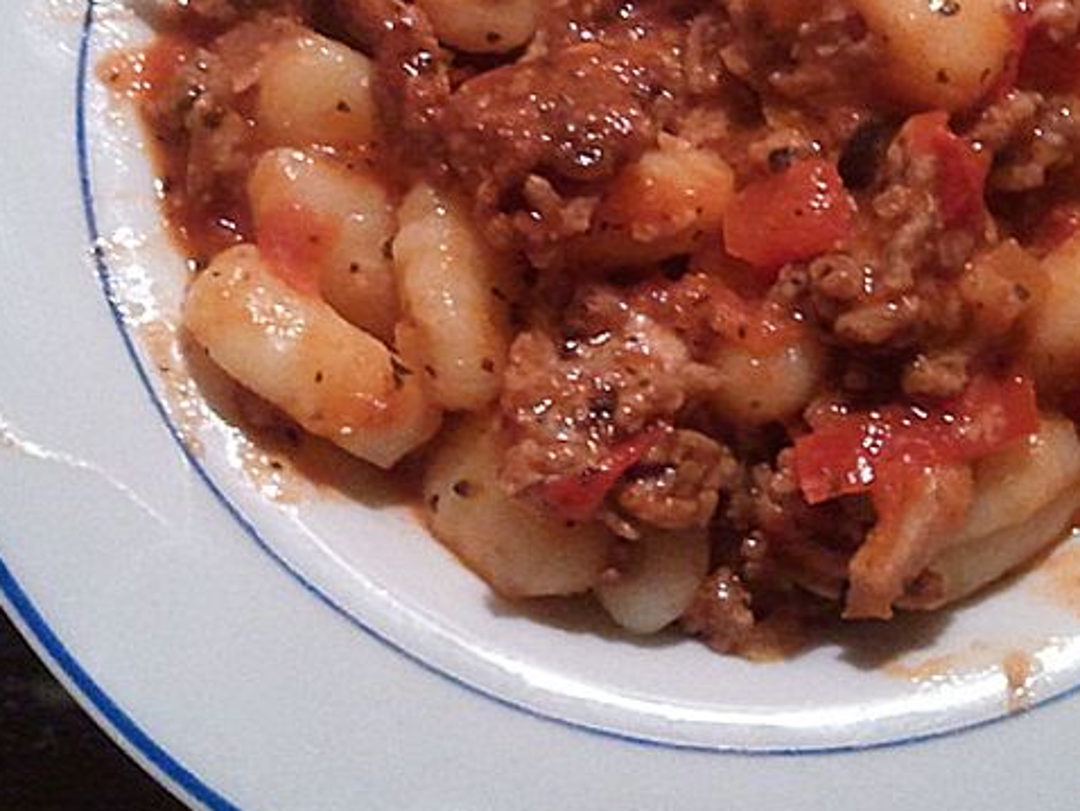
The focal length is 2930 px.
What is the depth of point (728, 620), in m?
0.360
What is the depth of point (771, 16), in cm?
37.3
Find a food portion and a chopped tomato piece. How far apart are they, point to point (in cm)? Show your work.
Food portion: pixel (737, 91), depth: about 38.0 cm
Chopped tomato piece: pixel (911, 437), depth: about 35.8 cm
Gap in the image plane: about 4.7 cm
Depth gap = 38.0 - 35.8 = 2.2 cm
Total distance = sqrt(gap in the image plane^2 + depth gap^2) = sqrt(4.7^2 + 2.2^2) = 5.2 cm
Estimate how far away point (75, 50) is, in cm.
37.6
